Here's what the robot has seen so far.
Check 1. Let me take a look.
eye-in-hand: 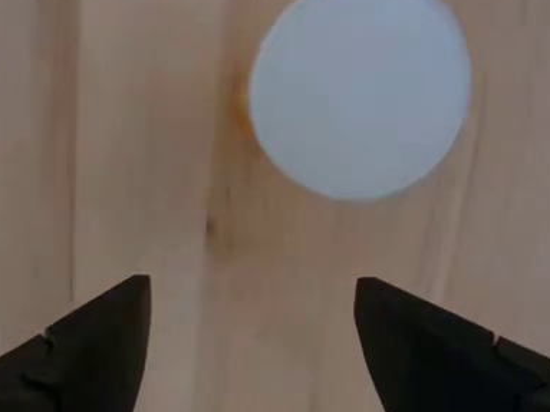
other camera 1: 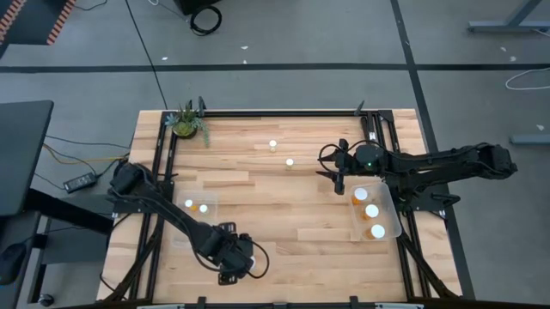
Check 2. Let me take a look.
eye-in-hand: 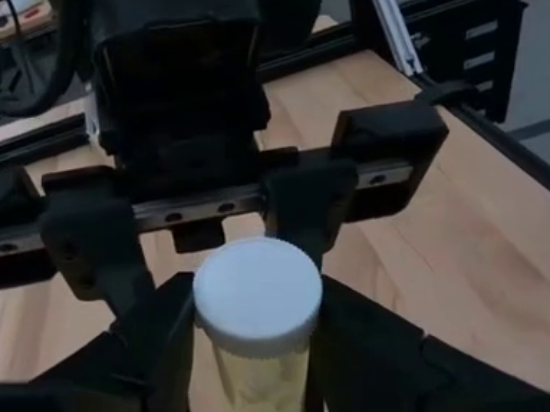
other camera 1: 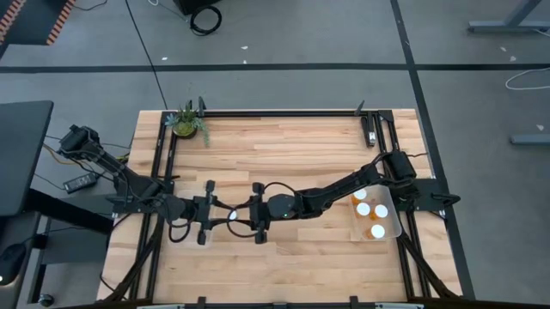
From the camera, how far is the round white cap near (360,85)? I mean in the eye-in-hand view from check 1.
About 0.100 m from the camera.
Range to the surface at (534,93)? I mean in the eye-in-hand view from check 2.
About 1.977 m from the camera.
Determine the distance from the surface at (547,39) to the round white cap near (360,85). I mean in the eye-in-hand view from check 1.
0.116 m or so.
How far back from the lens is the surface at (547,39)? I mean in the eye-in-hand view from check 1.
Depth: 0.179 m.
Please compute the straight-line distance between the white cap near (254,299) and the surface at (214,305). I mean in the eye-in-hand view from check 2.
I get 0.008 m.
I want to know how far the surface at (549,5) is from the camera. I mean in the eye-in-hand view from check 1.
Depth: 0.176 m.
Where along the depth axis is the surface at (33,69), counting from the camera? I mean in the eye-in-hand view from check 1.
Roughly 0.145 m.
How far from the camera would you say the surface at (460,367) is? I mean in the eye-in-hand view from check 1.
Roughly 0.071 m.
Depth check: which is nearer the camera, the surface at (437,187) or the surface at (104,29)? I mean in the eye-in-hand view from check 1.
That's the surface at (104,29).
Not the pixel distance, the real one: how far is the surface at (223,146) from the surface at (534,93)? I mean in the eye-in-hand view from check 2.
Just about 2.127 m.
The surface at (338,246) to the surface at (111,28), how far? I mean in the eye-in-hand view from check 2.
Around 0.308 m.
